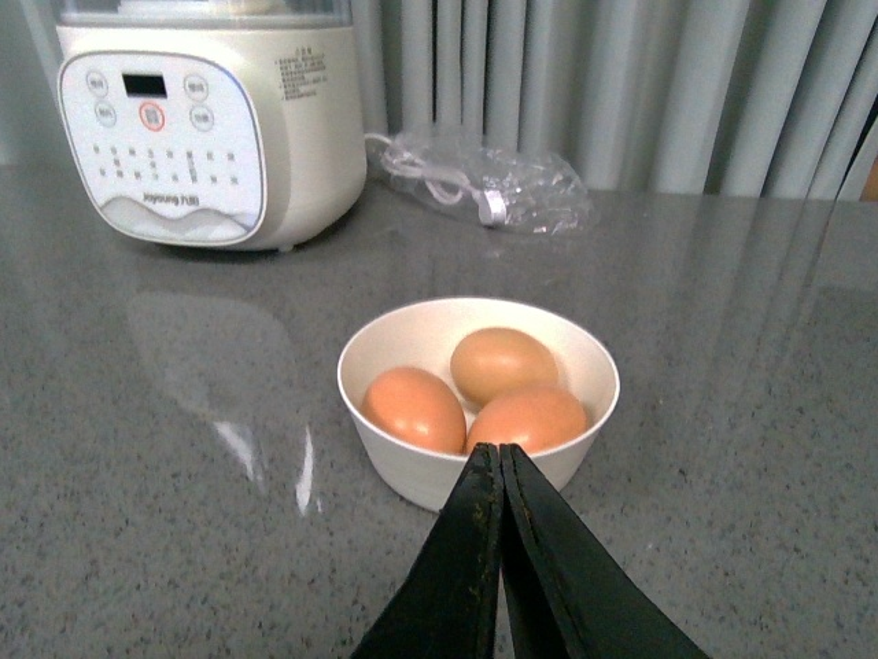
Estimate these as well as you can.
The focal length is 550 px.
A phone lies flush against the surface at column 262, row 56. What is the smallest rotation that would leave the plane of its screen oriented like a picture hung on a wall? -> 8°.
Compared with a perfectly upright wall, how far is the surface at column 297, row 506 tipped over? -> 90°.
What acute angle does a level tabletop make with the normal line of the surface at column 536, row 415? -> 83°.
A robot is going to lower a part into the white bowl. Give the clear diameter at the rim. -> 11 cm.
